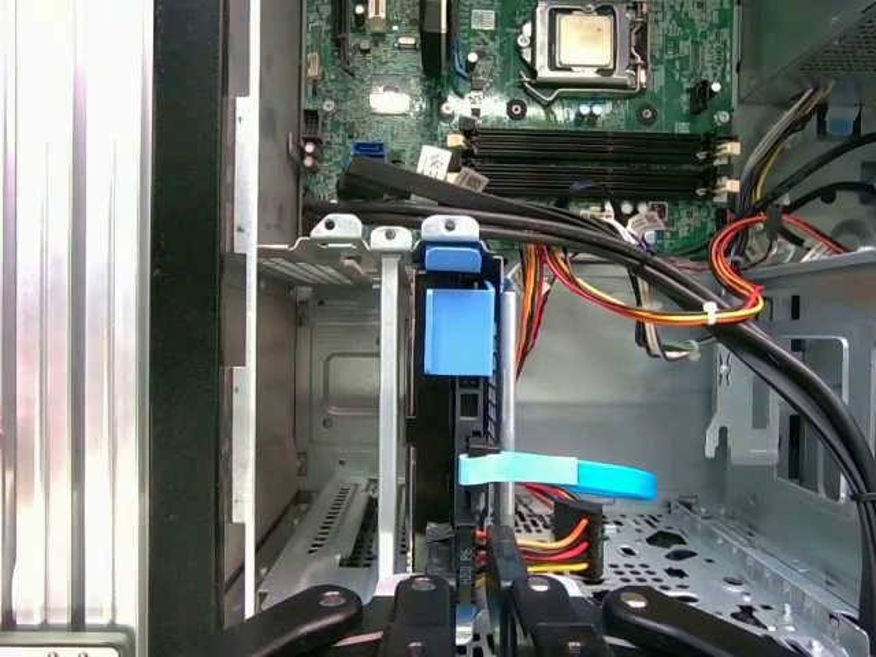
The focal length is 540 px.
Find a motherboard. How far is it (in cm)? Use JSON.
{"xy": [537, 96], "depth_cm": 30.4}
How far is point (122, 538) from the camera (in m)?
0.322
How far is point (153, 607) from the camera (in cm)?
14.5
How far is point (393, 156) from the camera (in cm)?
30.3
